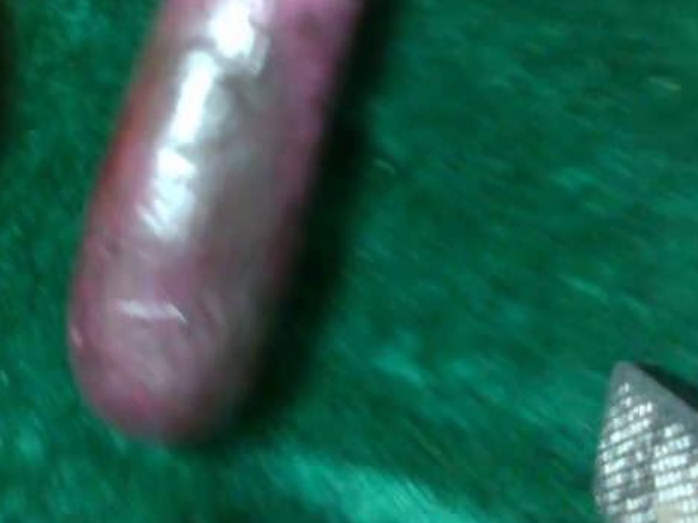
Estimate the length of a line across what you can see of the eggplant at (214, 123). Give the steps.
Actual size ≈ 3.8 cm
Endpoints: (128, 100), (321, 153)
Size in the image = √((321 - 128)² + (153 - 100)²) = 200 px
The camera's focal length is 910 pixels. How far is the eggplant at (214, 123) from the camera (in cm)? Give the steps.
Distance = focal length · actual size / size in the image = 910 · 3.8 / 200 = 17.3 cm
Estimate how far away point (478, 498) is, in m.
0.20
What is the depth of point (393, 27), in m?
0.20
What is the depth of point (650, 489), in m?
0.12
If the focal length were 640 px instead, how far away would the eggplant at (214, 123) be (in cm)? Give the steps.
Distance = focal length · actual size / size in the image = 640 · 3.8 / 200 = 12.2 cm
